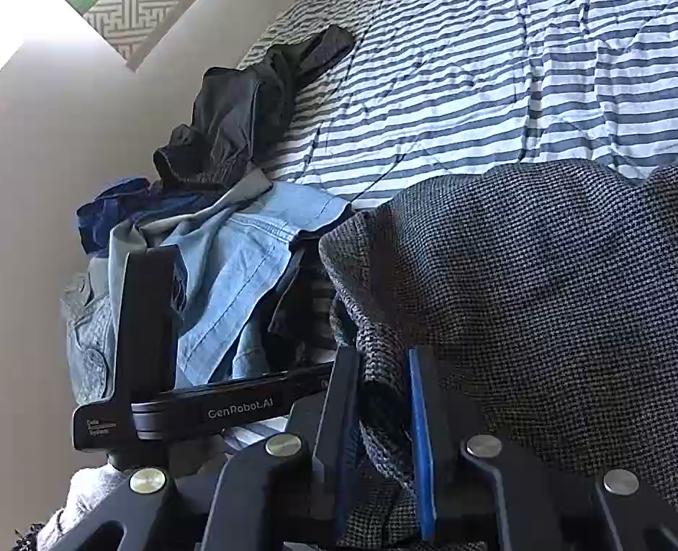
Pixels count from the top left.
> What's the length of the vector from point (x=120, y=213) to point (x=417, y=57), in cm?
39.7
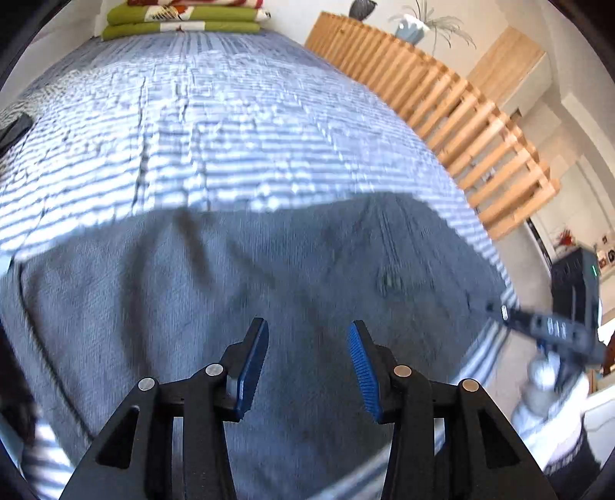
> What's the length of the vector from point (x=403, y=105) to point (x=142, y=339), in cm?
78.9
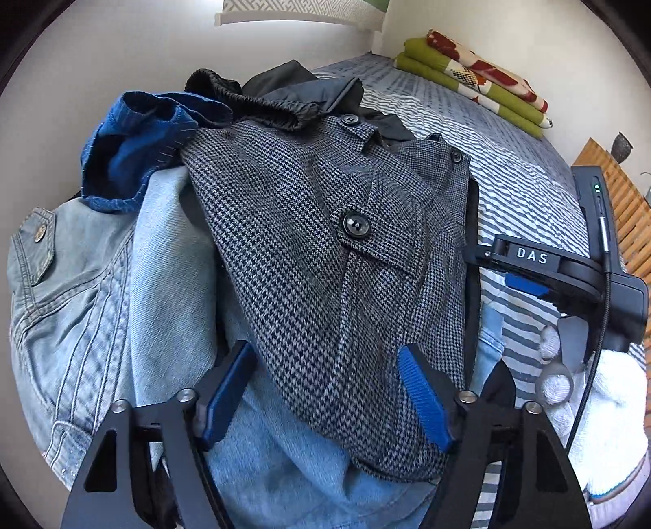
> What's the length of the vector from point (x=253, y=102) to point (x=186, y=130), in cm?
7.7
